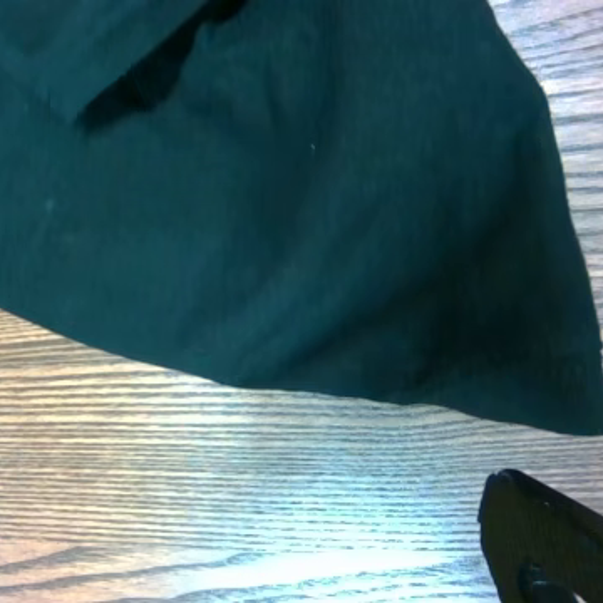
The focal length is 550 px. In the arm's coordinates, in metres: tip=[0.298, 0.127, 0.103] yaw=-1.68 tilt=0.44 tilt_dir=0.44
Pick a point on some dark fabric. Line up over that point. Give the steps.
Dark fabric: at (240, 186)
Going straight down, the gripper lands at: (298, 386)
Gap right in the image ≈ -0.023 m
Gap up in the image ≈ 0.069 m
Image right, in the arm's axes = (cos(yaw), sin(yaw)) = (cos(-1.68), sin(-1.68)) = (-0.109, -0.994)
Image up, in the arm's axes = (-sin(yaw), cos(yaw)) = (0.994, -0.109)
Move = gap right × image right + gap up × image up = -0.023 × (-0.109, -0.994) + 0.069 × (0.994, -0.109) = (0.071, 0.015) m
New position = tip + move = (0.298, 0.127) + (0.071, 0.015) = (0.369, 0.142) m
Length of the move = √(0.071² + 0.015²) = 0.073 m
Lined up before moving (within 0.02 m)? 0.073 ≥ 0.02, so no
